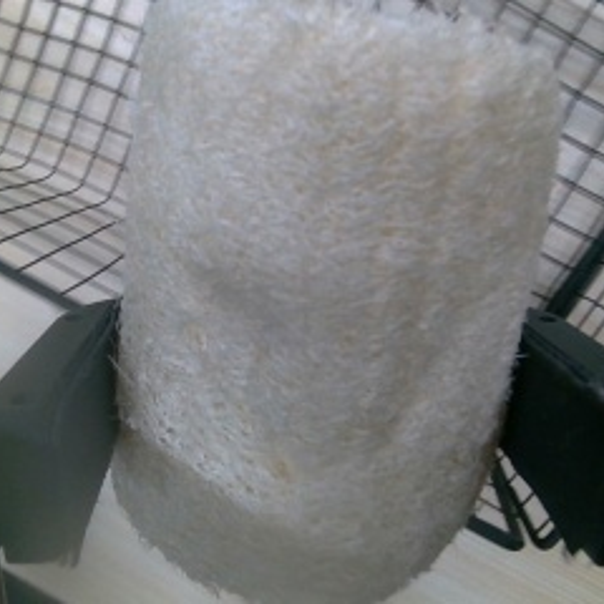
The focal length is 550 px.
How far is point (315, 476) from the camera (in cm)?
7.3
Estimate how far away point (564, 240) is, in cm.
19.5
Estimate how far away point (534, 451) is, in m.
0.083
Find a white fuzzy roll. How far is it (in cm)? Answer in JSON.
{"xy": [346, 144], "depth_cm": 5.9}
